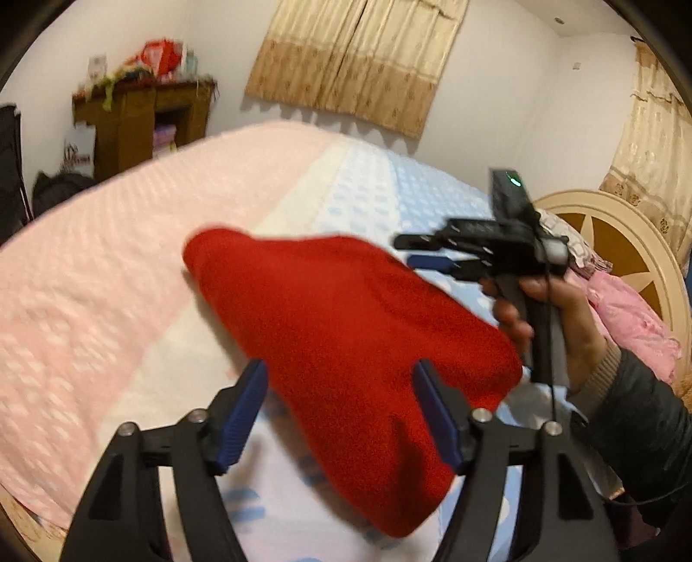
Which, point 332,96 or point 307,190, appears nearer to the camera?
point 307,190

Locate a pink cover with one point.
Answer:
(107, 259)

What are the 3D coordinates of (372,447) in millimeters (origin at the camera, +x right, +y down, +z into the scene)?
(15, 69, 106)

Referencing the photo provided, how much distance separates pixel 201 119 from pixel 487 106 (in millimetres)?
2455

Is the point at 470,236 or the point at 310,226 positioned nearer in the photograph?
the point at 470,236

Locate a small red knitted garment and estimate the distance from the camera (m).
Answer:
(346, 316), 0.152 m

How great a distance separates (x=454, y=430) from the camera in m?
0.066

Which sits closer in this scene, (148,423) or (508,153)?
(148,423)

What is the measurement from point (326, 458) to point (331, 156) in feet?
2.679

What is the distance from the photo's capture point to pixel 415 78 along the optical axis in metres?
1.499

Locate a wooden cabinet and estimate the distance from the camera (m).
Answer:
(143,116), 1.006 m

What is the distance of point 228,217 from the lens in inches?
12.92

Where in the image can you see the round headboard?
(614, 241)

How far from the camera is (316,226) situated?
1.271 ft

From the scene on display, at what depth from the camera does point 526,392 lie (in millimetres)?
232

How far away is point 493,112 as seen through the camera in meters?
1.587

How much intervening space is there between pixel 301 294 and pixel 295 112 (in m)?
2.272

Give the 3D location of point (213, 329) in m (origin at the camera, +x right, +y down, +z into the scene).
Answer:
(-0.101, 0.027, 0.195)

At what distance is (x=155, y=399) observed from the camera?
0.134 m

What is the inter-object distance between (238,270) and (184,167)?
0.432 meters

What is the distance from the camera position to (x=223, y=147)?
567 millimetres
